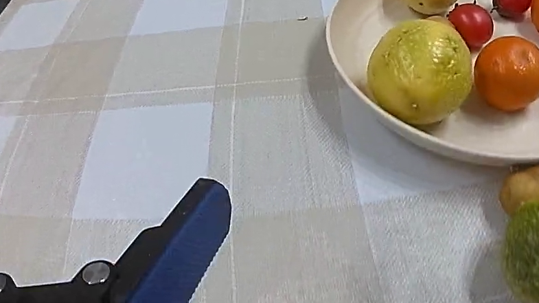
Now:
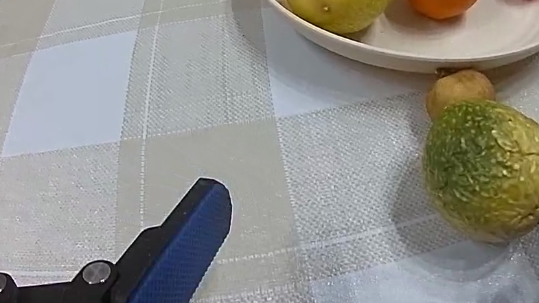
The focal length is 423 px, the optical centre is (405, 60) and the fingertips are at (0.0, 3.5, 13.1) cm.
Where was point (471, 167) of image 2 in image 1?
out of view
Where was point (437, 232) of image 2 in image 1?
out of view
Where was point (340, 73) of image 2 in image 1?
[419, 161]
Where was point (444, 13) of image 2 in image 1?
[512, 106]
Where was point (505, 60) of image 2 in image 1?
out of view
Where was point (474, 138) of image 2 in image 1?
out of view
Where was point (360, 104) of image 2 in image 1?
[438, 192]
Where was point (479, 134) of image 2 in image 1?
out of view
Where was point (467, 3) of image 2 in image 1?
[533, 97]
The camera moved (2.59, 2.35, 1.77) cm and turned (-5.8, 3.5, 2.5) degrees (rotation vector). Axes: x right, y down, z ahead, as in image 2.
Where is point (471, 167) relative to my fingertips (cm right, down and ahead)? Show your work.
Same point in image 1: out of view, so can't triangulate
Estimated depth ≈ 12.3 cm
Right of the camera = (x - centre x) × depth / focal length = (471 - 405) × 12.3 / 423 = 1.9 cm
Down from the camera = (y - centre y) × depth / focal length = (167 - 60) × 12.3 / 423 = 3.1 cm
Offset = (right, down, depth) - fingertips = (1.9, 3.1, 12.3) - (0.0, 3.5, 13.1) = (1.9, -0.4, -0.8) cm
Would the fingertips close on that exact spot? maybe
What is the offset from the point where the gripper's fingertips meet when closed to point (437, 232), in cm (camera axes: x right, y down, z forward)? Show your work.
Same point in image 1: out of view, so can't triangulate
Estimated depth ≈ 14.7 cm
Right of the camera ≈ 1.2 cm
Down from the camera ≈ 6.4 cm
Offset = (right, down, depth) - fingertips = (1.2, 6.4, 14.7) - (0.0, 3.5, 13.1) = (1.2, 2.9, 1.6) cm
Would the fingertips close on that exact spot? no
